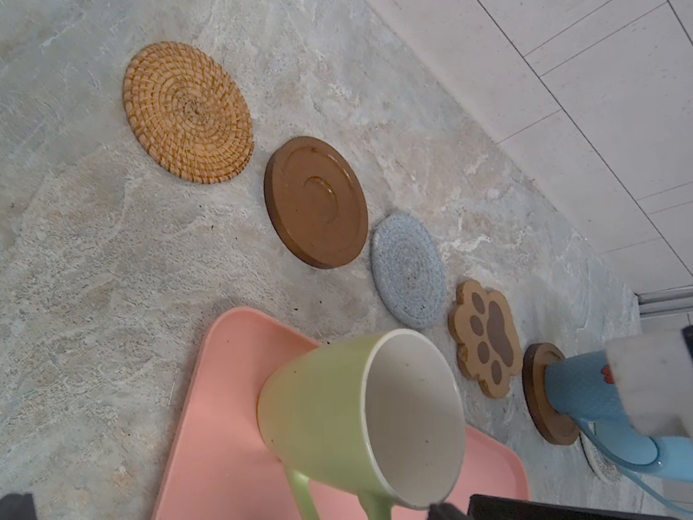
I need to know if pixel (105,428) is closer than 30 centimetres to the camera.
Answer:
yes
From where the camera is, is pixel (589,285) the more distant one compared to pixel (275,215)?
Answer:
yes
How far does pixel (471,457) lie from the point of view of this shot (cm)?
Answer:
approximately 44 centimetres
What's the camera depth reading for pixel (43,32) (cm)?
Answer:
approximately 23 centimetres
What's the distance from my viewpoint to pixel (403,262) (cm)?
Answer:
approximately 44 centimetres
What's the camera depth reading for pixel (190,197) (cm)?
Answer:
approximately 29 centimetres
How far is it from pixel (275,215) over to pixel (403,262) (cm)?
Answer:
approximately 16 centimetres
